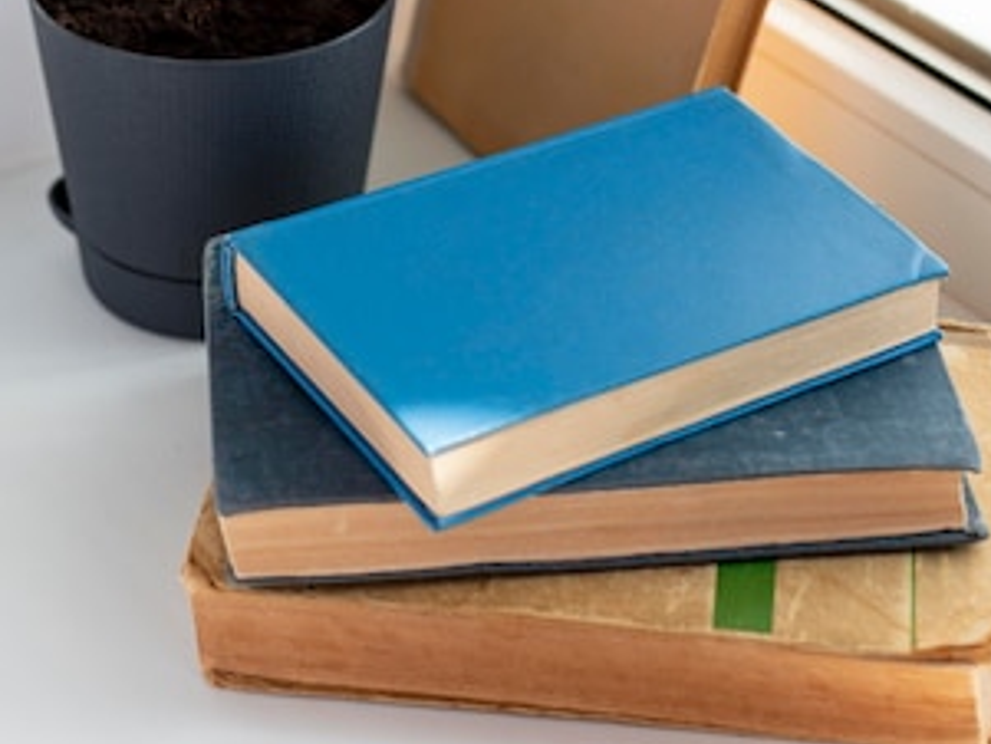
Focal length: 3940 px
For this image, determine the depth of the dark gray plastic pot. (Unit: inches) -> 46.6
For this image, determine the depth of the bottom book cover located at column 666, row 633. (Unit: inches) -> 41.1
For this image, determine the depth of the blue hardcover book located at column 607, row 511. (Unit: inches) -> 41.5
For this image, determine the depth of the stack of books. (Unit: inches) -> 41.6
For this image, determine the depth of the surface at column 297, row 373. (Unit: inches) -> 43.1
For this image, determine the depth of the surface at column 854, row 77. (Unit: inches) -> 50.6
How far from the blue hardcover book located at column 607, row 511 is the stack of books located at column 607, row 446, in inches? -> 0.7
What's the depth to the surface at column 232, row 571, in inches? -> 41.9
